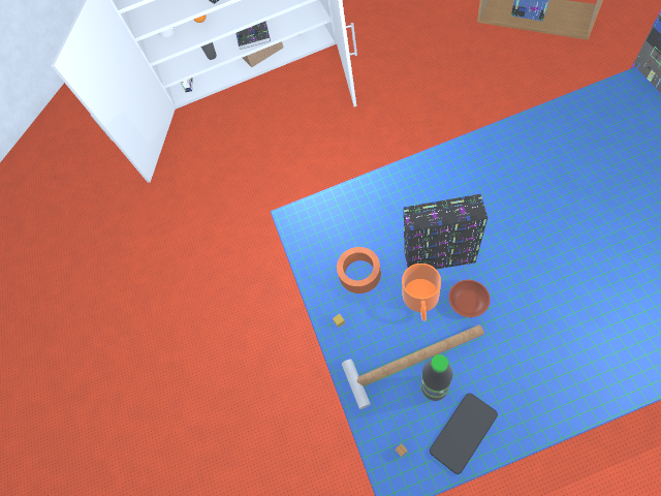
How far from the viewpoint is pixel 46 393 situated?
76.88 inches

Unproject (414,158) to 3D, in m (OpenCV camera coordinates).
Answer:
(0.239, -0.253, 1.414)

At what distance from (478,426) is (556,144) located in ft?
2.59

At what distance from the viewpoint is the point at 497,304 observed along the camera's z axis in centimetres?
119.2

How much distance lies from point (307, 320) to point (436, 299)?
0.85m

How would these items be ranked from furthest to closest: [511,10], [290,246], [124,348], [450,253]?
1. [511,10]
2. [124,348]
3. [290,246]
4. [450,253]

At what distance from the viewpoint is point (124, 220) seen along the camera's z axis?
227.4 centimetres

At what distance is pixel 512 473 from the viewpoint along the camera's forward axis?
160.0cm

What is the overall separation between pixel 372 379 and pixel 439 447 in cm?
20.0

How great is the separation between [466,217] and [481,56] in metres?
1.67

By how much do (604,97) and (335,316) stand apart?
98.9cm

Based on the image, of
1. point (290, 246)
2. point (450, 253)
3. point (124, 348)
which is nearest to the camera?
point (450, 253)

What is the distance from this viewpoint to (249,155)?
234.0 centimetres

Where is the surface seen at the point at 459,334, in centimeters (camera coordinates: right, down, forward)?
(29.7, 19.9, 115.1)

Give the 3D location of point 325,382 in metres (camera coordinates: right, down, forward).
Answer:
(-0.017, 0.491, 1.815)

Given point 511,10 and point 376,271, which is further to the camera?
point 511,10

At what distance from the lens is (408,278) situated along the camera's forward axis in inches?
47.89

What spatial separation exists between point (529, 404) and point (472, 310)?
0.24 m

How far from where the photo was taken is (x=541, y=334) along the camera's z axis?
1.15m

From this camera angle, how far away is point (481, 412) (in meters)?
1.08

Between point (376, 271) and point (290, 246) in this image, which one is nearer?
point (376, 271)

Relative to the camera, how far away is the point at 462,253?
118.9cm

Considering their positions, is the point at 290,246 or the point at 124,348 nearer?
the point at 290,246
